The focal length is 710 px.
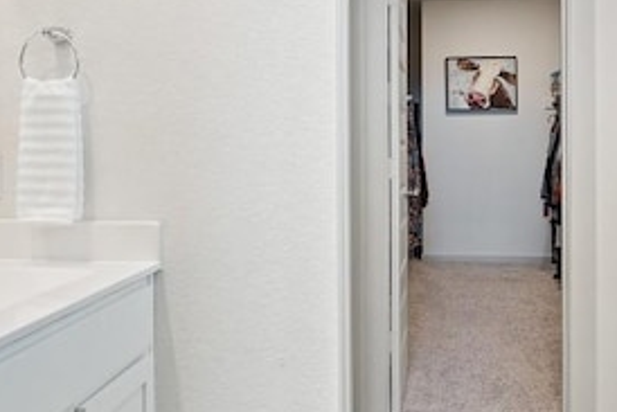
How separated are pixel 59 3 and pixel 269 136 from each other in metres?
0.62

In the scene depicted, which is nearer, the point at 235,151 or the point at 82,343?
the point at 82,343

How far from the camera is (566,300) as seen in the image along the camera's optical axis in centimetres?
278

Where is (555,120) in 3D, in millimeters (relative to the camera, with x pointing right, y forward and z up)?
(2320, 6538, 808)

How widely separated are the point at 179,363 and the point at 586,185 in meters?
1.76

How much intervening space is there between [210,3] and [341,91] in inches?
14.9

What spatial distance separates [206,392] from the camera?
5.69 feet

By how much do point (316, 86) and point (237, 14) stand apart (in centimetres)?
26

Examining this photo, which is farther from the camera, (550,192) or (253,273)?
(550,192)

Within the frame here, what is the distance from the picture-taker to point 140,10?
67.8 inches

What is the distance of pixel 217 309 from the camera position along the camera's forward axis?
5.65 ft

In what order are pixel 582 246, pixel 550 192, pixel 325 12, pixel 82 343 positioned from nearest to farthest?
pixel 82 343 < pixel 325 12 < pixel 582 246 < pixel 550 192

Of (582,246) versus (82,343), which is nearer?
(82,343)

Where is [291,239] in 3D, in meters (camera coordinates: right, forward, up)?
(-0.04, 1.69, -0.08)

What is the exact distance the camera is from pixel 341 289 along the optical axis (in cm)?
170

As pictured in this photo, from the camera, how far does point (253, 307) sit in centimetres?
171

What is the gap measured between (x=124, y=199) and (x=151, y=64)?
1.10 ft

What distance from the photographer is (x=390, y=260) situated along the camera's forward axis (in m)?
2.85

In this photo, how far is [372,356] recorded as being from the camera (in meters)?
2.78

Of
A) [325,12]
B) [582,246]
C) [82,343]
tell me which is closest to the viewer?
[82,343]

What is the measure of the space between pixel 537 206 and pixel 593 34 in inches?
172

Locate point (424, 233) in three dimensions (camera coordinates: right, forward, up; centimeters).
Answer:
(116, 703, -26)

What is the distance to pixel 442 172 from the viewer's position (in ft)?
22.9
